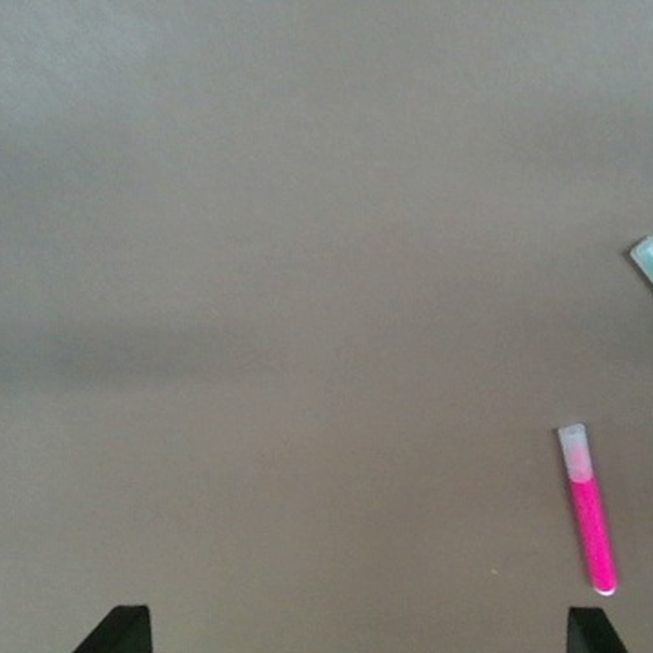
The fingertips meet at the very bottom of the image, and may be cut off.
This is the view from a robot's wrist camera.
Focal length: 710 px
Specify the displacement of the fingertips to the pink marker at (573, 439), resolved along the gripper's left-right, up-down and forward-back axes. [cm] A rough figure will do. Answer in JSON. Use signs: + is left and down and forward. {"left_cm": -12, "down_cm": 0, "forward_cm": 27}
